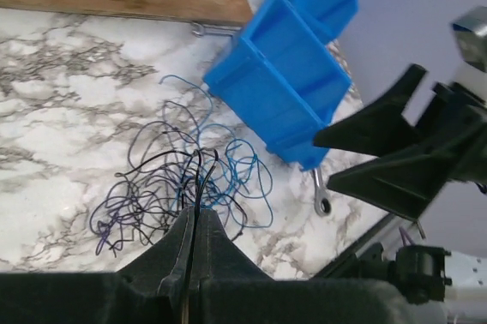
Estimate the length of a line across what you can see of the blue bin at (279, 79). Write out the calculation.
Real span ≈ 17.4 cm
Edges: (249, 125), (324, 46)
Apparent span = √((324 - 249)² + (125 - 46)²) = 109 px
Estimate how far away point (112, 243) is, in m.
0.371
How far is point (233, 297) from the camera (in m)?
0.033
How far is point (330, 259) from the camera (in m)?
0.593
